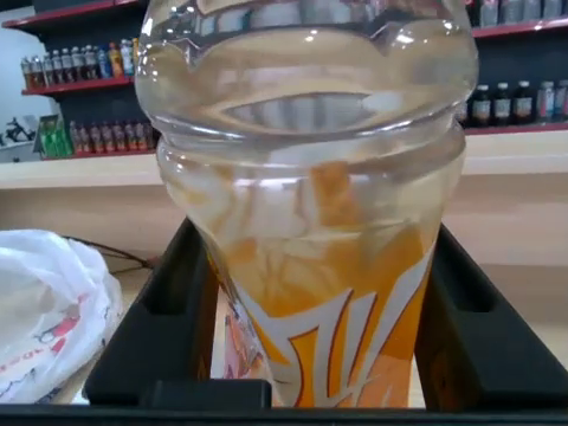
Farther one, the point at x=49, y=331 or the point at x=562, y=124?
The point at x=562, y=124
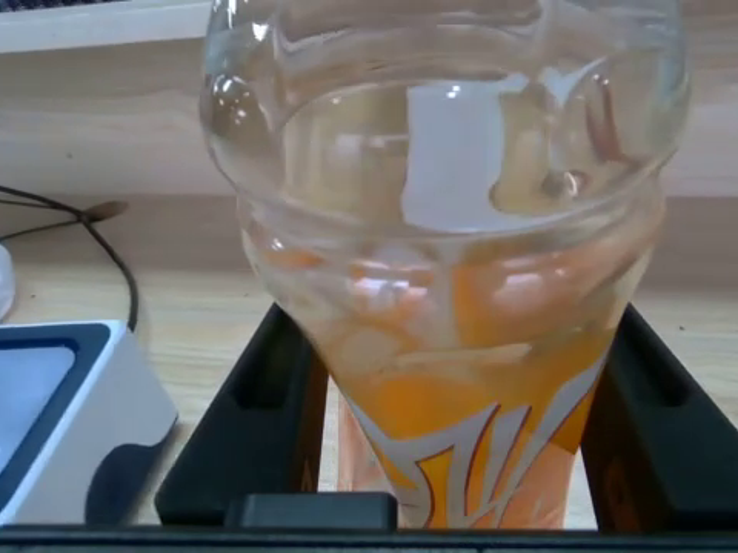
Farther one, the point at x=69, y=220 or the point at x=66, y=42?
The point at x=69, y=220
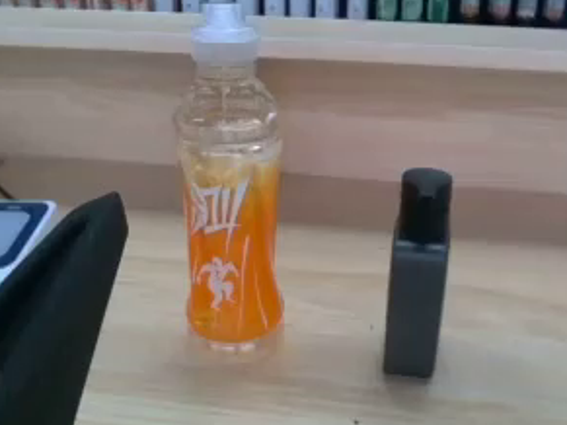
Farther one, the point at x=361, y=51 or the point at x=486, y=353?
The point at x=361, y=51
